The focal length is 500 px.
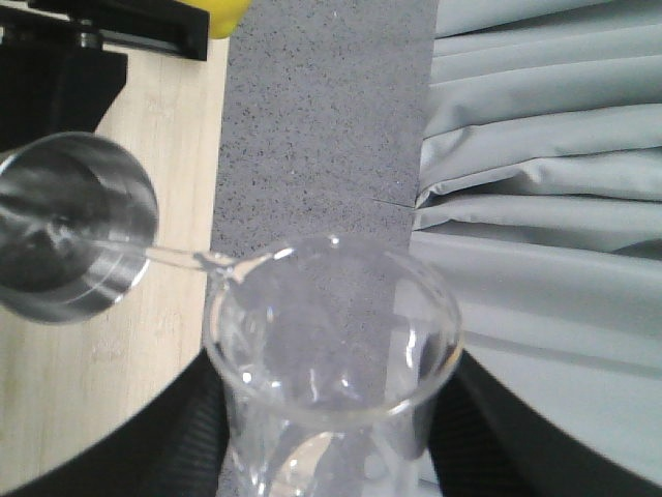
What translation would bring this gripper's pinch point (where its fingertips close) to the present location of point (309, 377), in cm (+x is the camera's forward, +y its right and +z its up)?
(2.9, -0.8, -0.9)

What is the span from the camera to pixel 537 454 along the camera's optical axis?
0.070 metres

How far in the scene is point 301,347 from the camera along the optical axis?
0.141 meters

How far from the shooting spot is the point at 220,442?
0.098 metres

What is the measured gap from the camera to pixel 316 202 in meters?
0.453

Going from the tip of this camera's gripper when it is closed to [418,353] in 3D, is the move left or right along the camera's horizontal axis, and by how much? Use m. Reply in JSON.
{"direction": "right", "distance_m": 0.024}

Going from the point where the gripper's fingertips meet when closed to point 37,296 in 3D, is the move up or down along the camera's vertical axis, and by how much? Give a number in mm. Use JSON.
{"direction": "up", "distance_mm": 18}

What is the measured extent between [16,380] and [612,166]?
0.487 meters

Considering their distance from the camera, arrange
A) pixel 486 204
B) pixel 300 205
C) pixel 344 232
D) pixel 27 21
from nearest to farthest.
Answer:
pixel 27 21, pixel 300 205, pixel 344 232, pixel 486 204

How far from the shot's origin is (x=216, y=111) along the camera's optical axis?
0.327 m

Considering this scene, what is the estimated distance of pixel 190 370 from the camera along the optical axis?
0.097 meters

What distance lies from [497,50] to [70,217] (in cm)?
53.1

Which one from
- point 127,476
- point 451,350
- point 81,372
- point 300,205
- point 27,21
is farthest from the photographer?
point 300,205

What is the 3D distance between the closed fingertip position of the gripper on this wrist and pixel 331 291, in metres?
0.022

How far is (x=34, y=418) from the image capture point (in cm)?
25.5

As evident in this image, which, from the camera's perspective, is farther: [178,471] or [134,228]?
[134,228]

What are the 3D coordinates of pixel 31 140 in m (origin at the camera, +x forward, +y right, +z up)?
(0.146, -0.087, 0.028)

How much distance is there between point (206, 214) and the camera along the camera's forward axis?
1.079 ft

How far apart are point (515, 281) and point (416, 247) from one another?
0.120 metres

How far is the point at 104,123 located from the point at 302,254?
0.659ft

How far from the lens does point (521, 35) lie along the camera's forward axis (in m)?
0.564

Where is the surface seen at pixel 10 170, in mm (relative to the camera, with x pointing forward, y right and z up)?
(109, -69, 14)

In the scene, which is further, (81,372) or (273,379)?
(81,372)

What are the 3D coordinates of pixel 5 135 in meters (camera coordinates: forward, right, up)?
(0.152, -0.098, 0.031)

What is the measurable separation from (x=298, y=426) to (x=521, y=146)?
0.492 m

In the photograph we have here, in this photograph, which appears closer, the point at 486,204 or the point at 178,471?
the point at 178,471

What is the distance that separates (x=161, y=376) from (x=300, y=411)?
0.824 ft
